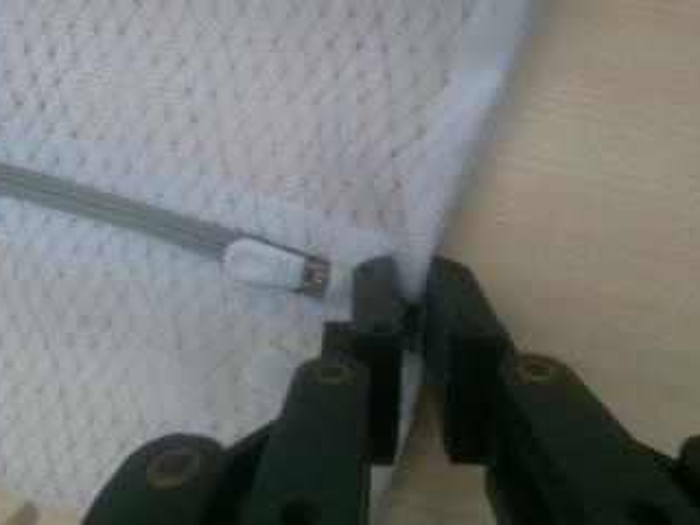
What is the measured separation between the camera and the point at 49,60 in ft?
0.449

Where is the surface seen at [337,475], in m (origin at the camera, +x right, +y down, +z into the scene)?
(-0.001, 0.023, 0.051)

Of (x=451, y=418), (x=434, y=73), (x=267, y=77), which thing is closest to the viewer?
(x=451, y=418)

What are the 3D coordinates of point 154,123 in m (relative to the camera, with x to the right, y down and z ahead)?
(-0.054, -0.039, 0.133)

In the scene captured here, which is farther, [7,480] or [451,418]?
[7,480]

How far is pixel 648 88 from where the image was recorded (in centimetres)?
11.2

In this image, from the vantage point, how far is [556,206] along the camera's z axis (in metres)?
0.117

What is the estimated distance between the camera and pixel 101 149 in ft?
0.448

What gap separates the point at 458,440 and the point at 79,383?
118 mm

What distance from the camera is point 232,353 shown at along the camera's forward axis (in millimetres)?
120

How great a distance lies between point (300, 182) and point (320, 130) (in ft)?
0.045

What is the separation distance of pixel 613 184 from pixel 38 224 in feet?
0.519

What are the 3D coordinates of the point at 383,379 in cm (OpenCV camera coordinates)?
(0.6, 1.9, 7.6)

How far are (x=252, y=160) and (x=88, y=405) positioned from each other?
0.088 m

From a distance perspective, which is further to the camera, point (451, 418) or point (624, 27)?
point (624, 27)

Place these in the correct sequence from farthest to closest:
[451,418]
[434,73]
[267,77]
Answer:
[267,77] → [434,73] → [451,418]

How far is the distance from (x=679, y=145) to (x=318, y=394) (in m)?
0.106

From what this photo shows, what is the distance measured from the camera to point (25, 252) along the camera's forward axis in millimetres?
142

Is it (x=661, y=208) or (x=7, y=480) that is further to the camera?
(x=7, y=480)

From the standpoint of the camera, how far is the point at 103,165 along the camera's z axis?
13.7 cm

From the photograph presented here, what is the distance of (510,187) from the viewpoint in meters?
0.118

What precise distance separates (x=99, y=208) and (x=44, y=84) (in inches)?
1.54

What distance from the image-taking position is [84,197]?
0.138 metres
